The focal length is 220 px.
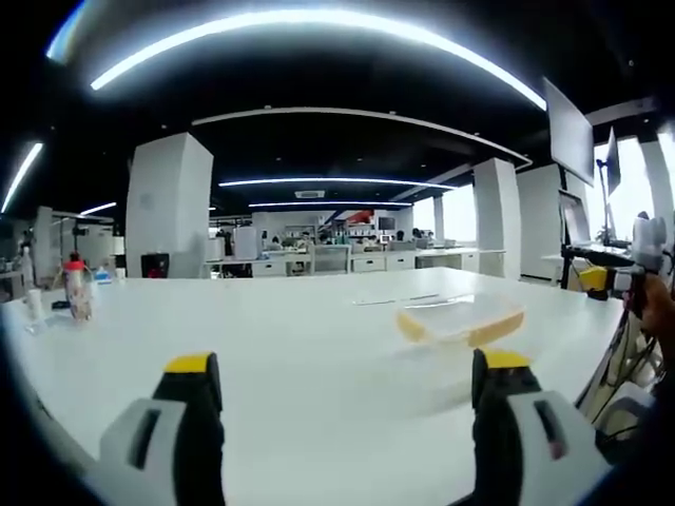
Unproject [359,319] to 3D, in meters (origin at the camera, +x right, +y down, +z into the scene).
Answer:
(0.039, 0.158, 0.503)

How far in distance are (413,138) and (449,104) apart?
3.697 ft

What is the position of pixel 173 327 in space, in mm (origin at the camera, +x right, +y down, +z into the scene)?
(-394, 175, 385)

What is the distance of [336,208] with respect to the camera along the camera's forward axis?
5.678 m

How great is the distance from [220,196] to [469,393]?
20.327 feet

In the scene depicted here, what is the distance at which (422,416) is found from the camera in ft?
0.561

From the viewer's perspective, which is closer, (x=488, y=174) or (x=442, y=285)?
(x=442, y=285)

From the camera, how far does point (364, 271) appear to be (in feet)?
8.514

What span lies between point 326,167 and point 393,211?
2.337 meters

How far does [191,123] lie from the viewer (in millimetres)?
2171

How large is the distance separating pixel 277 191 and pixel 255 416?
5.740 m

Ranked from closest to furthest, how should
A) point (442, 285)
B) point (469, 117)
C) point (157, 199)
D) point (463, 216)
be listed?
point (442, 285), point (157, 199), point (469, 117), point (463, 216)

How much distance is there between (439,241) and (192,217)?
19.345 ft

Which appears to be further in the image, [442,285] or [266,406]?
[442,285]

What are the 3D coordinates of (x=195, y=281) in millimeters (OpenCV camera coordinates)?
(-806, 163, 1021)

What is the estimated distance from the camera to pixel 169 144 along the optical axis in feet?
6.932

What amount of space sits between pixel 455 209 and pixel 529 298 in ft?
20.927

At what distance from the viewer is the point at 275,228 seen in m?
5.429

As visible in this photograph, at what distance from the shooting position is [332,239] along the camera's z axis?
562.3 cm

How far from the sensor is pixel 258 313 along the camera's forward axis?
0.546 metres

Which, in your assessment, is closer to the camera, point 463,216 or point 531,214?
point 531,214

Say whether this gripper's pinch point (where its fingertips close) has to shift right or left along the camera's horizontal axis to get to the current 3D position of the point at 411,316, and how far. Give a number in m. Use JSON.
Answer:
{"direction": "right", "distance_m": 0.100}

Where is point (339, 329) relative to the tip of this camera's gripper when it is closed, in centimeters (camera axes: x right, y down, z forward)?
(-0.5, 11.2, 32.4)

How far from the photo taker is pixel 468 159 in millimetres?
4184

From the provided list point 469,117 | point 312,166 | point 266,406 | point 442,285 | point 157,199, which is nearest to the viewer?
point 266,406

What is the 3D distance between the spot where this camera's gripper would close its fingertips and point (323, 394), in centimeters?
15.8

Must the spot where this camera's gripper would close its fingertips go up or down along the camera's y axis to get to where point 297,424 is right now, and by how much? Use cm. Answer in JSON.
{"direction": "down", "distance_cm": 12.2}
